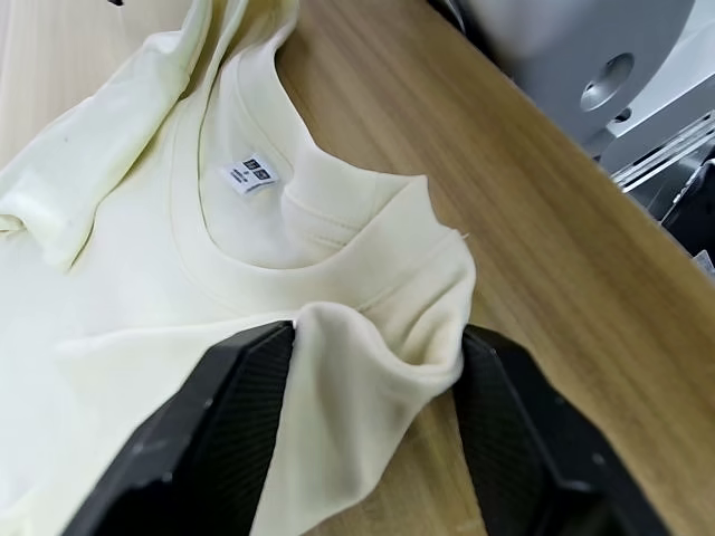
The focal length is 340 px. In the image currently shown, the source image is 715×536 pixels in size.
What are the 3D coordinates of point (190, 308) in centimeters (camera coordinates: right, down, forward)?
(-6.4, 0.6, 12.6)

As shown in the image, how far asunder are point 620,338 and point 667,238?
0.027 meters

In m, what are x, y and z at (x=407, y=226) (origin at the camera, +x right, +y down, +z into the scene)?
(0.013, -0.020, 0.100)

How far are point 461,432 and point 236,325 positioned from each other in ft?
0.259

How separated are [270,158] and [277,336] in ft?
0.265

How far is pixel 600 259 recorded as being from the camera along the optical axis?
8.6 centimetres

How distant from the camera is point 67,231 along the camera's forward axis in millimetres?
166

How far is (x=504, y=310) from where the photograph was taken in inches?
3.55

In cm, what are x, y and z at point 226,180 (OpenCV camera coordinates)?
(-5.6, -4.6, 13.8)

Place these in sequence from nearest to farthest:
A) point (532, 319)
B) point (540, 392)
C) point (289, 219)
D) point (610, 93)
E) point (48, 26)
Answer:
point (540, 392), point (532, 319), point (289, 219), point (610, 93), point (48, 26)

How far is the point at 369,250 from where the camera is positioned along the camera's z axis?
0.320 feet

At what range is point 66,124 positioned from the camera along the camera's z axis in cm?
18.7

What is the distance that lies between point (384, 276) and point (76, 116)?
21.1 cm

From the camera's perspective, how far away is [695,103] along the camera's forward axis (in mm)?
216

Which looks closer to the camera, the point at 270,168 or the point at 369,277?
the point at 369,277

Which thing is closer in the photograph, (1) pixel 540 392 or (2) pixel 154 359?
(1) pixel 540 392

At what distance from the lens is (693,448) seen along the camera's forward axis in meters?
0.069

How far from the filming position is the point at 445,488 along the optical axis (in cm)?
8.5

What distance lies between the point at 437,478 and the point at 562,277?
0.061m

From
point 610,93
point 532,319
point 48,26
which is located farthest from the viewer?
point 48,26

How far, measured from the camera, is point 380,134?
0.403 feet

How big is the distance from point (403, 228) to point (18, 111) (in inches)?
13.93

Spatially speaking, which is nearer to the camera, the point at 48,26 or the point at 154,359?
the point at 154,359
